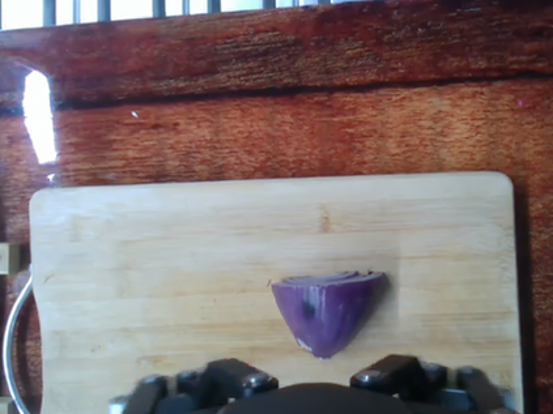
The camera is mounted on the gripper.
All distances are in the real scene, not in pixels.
What's the spatial distance between point <137, 50> and point <318, 129>? Reply in plain English.
The 3D distance between point <137, 50> and point <318, 129> comes to 5.6 inches.

What's the spatial distance between point <177, 162> and point <463, 25>? Reply in plain English.
The 3D distance between point <177, 162> and point <463, 25> comes to 9.0 inches.

What's the spatial distance between point <375, 287> and point <25, 82>? Reply in plain English.
The 3D distance between point <375, 287> and point <25, 82> comes to 11.4 inches.

Tell me the distance between the camera and point <177, 162>. Reply in plain English.
Point <177, 162> lies at roughly 17.1 inches from the camera.

